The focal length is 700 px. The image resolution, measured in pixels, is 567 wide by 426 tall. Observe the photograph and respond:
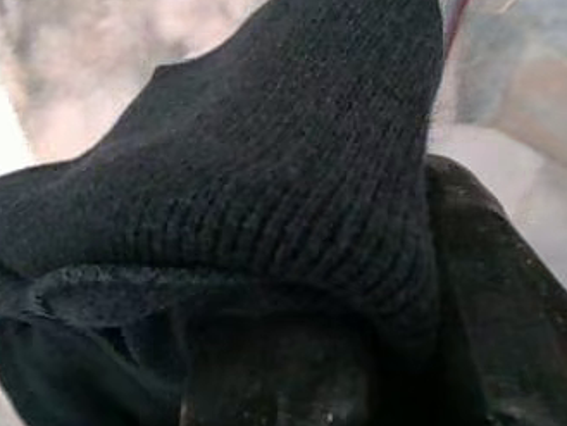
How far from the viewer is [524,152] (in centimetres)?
89.2

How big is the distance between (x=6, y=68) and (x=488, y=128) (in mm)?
612

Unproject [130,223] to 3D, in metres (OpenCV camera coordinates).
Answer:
(-0.013, 0.001, 0.061)

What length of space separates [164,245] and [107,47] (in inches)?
34.06

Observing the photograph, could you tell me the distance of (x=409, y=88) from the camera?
6.9 centimetres

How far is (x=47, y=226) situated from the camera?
0.225 ft

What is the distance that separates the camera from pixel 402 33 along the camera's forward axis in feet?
0.24

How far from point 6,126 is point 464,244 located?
83.9cm

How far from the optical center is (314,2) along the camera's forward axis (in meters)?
0.07

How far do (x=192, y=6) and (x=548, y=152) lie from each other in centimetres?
49.5

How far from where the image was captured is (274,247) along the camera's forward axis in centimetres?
5.6

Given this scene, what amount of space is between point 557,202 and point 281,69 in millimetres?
879

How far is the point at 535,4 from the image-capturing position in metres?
0.96

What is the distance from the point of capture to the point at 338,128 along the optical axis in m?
0.06

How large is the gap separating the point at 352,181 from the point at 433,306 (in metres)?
0.01

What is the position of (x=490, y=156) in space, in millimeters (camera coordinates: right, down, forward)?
(259, -72, 886)

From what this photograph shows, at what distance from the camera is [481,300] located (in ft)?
0.20

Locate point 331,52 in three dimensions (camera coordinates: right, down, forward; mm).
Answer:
(5, -16, 69)
